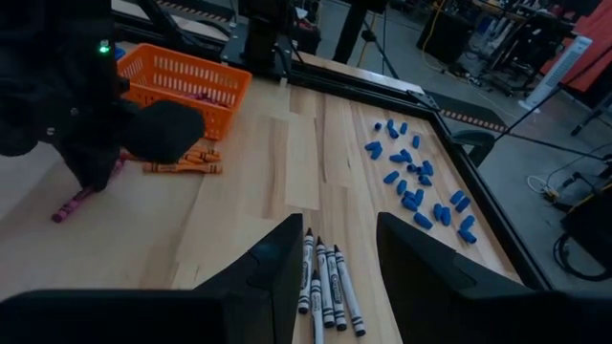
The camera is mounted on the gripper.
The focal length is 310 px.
approach-axis distance from the jaw tips to the grey crayon located at (335, 278):
5.5 inches.
TCP vertical move in camera frame for the orange basket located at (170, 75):
Up.
gripper advance to level with the orange basket:
14.3 inches.
the orange basket sideways distance from gripper:
Left 8.1 inches.
